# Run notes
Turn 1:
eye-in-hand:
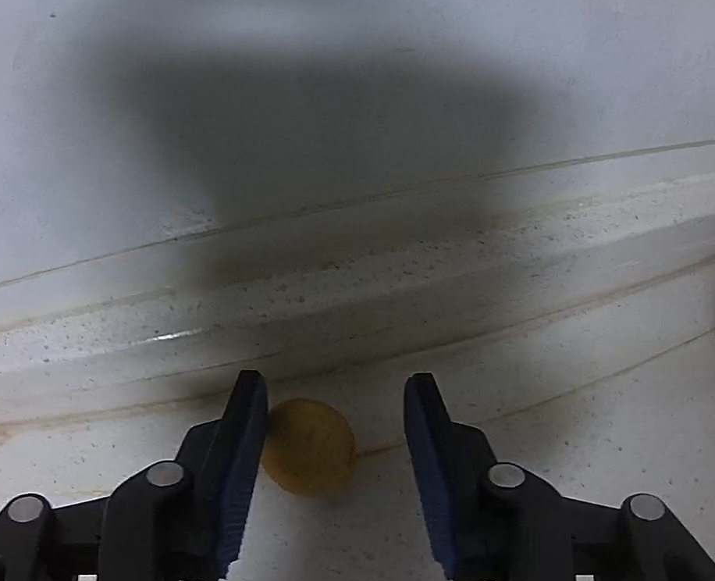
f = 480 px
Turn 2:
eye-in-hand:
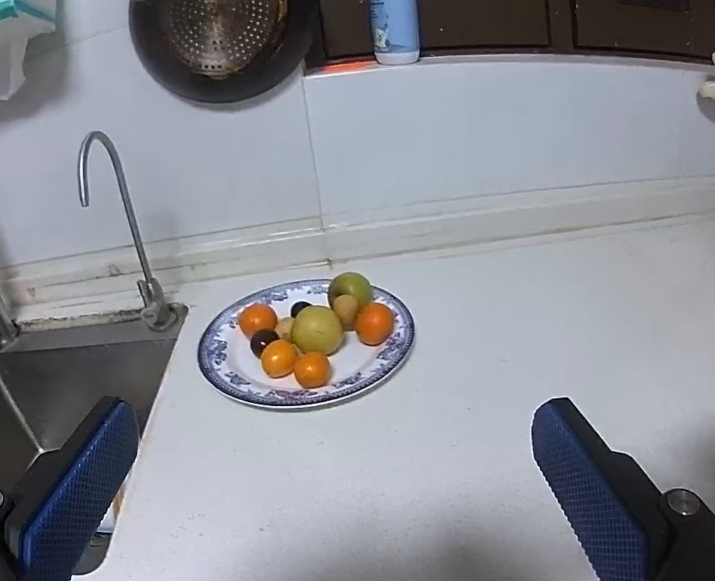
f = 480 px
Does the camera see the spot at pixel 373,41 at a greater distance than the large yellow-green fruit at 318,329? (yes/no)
Yes

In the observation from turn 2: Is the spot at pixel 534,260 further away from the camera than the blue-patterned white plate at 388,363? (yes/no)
Yes

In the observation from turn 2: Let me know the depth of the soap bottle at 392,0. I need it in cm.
About 50.6 cm

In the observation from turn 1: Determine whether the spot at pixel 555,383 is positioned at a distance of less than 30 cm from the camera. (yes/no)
Yes

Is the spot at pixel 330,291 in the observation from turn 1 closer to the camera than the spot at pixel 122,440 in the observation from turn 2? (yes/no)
No

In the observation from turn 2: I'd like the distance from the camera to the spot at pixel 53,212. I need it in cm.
About 58.0 cm

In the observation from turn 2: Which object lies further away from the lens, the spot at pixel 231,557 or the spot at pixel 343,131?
The spot at pixel 343,131

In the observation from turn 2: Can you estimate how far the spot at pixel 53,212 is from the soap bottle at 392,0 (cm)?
About 54.1 cm

